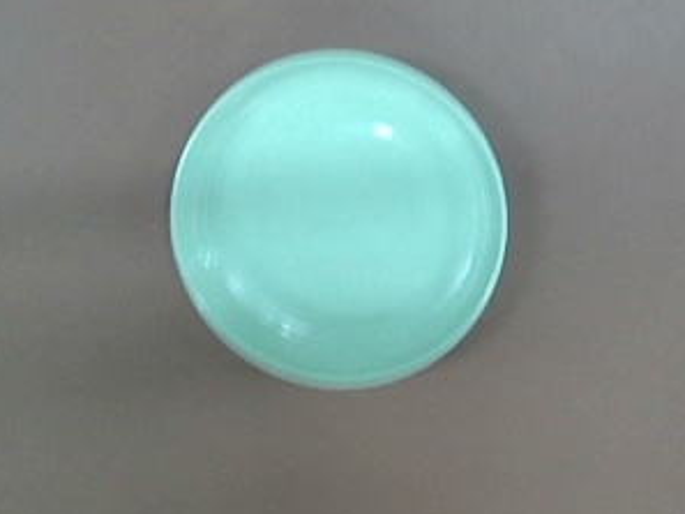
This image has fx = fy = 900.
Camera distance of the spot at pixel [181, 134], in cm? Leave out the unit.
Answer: 55.9
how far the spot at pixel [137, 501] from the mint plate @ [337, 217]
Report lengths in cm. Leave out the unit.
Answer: 23.5
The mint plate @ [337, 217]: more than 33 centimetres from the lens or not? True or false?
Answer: true
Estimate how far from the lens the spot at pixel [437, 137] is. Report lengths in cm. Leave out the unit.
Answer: 52.8
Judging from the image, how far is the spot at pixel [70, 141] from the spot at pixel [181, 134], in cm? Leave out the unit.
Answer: 6.9
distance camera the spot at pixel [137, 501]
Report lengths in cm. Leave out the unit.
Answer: 61.6
